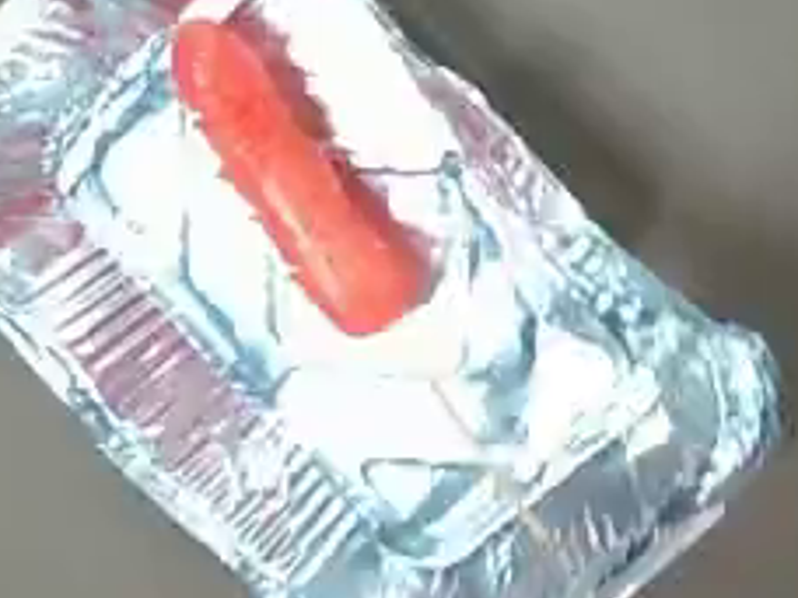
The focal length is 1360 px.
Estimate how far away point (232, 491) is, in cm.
39.3
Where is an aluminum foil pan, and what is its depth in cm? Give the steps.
Pixel: (337, 421)
Opposite edges: (120, 467), (495, 110)
Apparent size = √((495 - 120)² + (467 - 110)²) = 518 px
Real size ≈ 14.3 cm
Depth = focal length · real size / apparent size = 1360 · 14.3 / 518 = 37.5 cm
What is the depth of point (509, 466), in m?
0.400
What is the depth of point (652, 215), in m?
0.381
